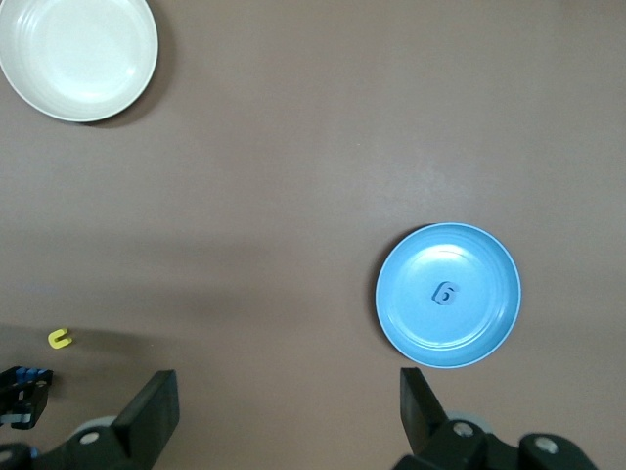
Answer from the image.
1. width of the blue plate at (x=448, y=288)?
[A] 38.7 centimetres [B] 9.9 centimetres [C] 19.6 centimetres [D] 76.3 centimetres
[C] 19.6 centimetres
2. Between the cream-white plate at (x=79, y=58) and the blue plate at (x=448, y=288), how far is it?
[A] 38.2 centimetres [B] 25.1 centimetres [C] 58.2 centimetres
[C] 58.2 centimetres
